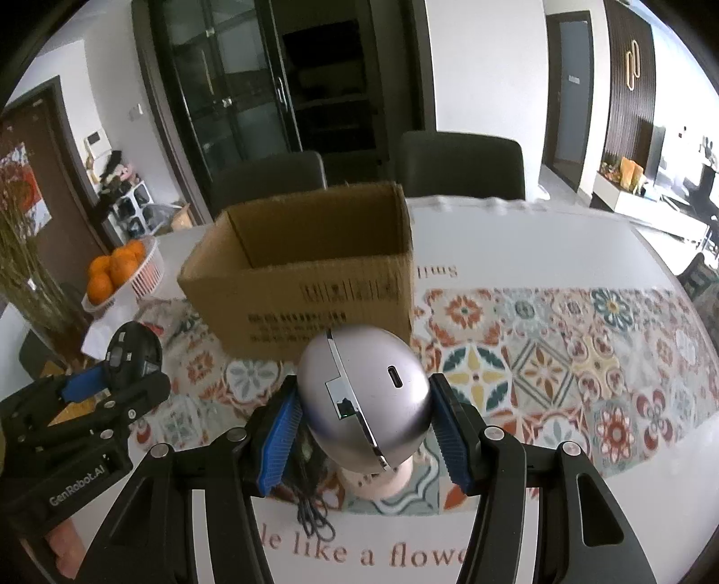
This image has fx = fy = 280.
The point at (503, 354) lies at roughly 0.302 m from the camera.
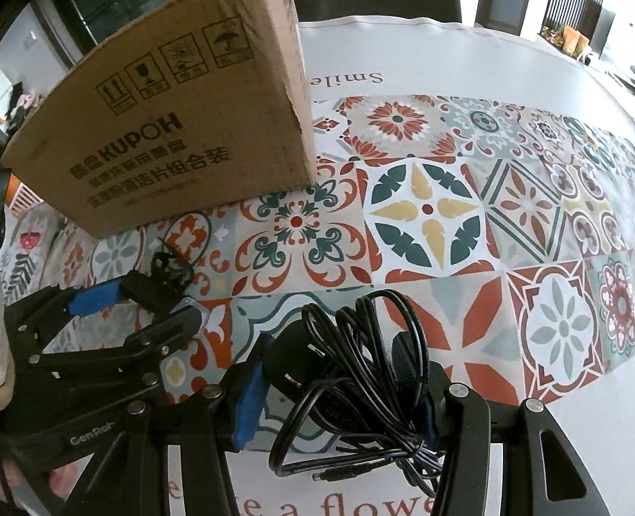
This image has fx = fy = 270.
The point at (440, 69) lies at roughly 0.245 m from the camera.
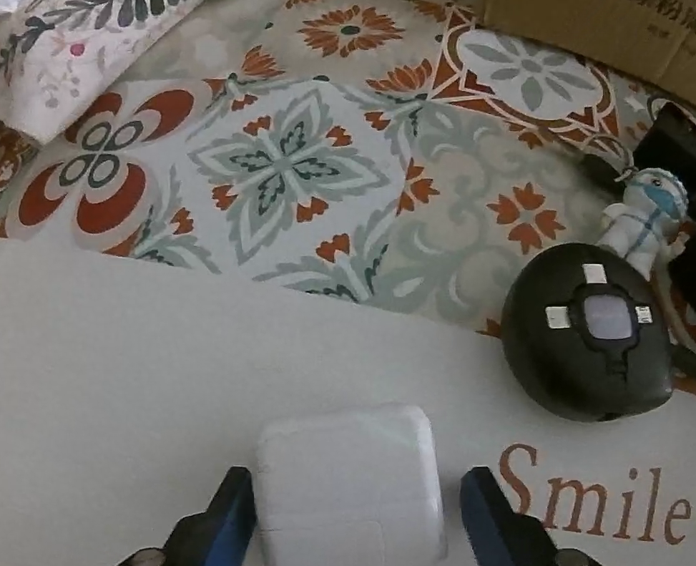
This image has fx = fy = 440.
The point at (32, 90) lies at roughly 0.143 m from the camera.
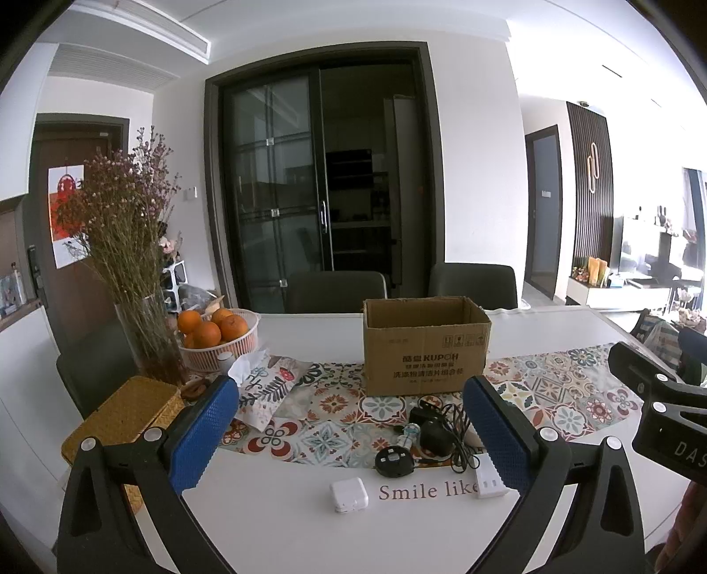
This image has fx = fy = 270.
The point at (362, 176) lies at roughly 2.068 m from the camera.
